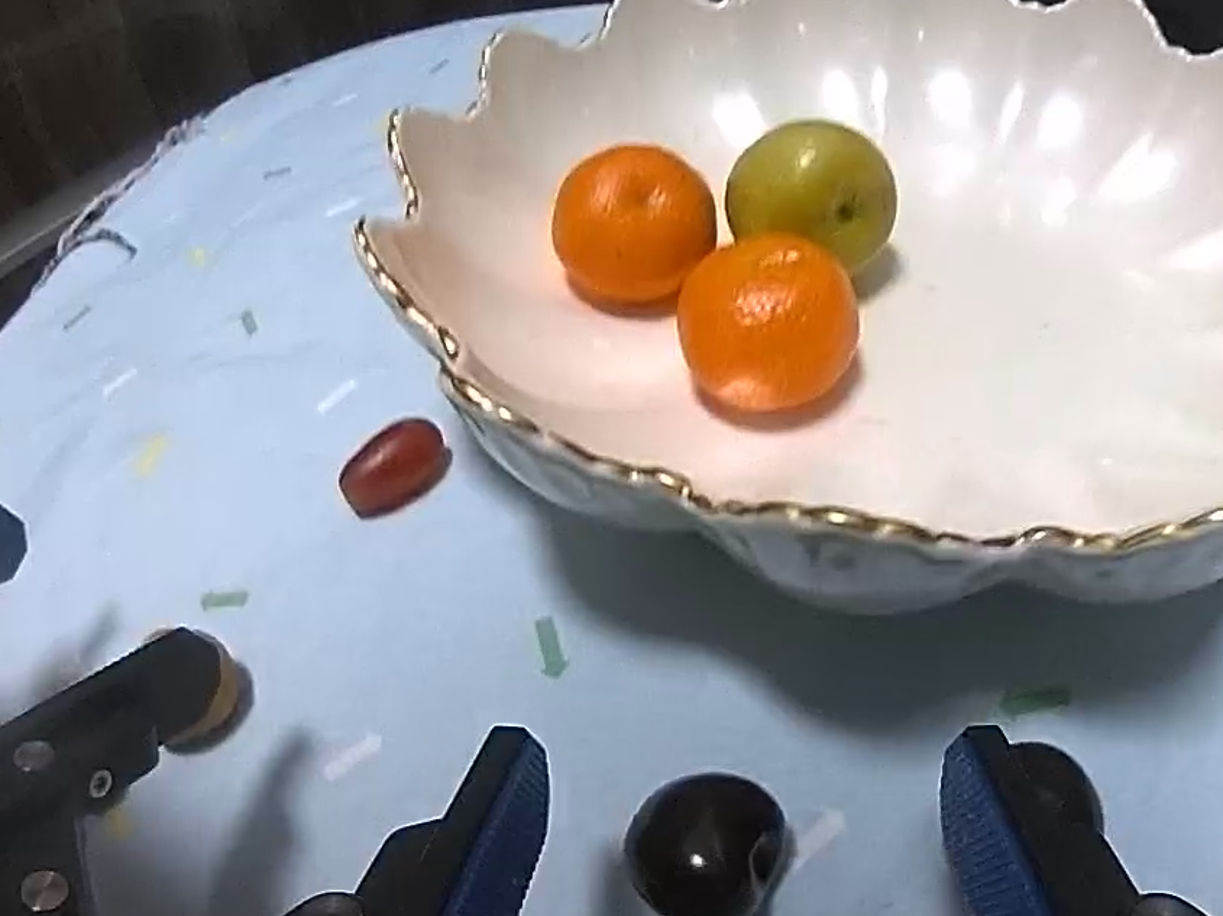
Adding atmospheric haze in post, where far objects fade toward gray, which of the small fruit at 630,209 or the glossy dark plum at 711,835 would keep more of its original color? the glossy dark plum
If this photo were converted to a disparity image with closer points shown lighter, which would be darker, the glossy dark plum or the green fruit at 815,183? the green fruit
Suppose you stand behind the camera facing the same way. Which shoulder, left or right, is the green fruit at 815,183 closer to? right
Sorting by position in the frame with the lowest in the image listed first, which of the green fruit at 815,183 or the glossy dark plum comes first? the glossy dark plum
